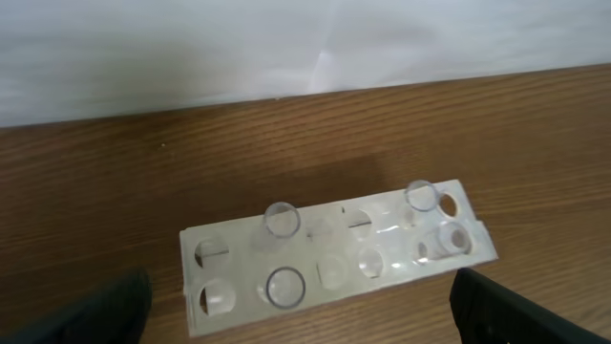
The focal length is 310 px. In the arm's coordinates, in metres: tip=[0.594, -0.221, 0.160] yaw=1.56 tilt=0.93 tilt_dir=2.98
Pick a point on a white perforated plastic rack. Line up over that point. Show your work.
White perforated plastic rack: pixel (277, 263)
Where the gripper would land: (278, 299)
Error right in the picture ≈ -0.002 m
Error up in the picture ≈ 0.018 m
Picture right, in the arm's axes = (cos(yaw), sin(yaw)) = (cos(1.56), sin(1.56)) = (0.011, 1.000)
Picture up, in the arm's axes = (-sin(yaw), cos(yaw)) = (-1.000, 0.011)
Move = error right · picture right + error up · picture up = -0.002 · (0.011, 1.000) + 0.018 · (-1.000, 0.011) = (-0.018, -0.002) m
New position = tip + move = (0.594, -0.221) + (-0.018, -0.002) = (0.576, -0.223) m
Length of the move = √((-0.018)² + (-0.002)²) = 0.018 m
Lined up to begin with (within 0.02 m)? 0.018 < 0.02, so yes
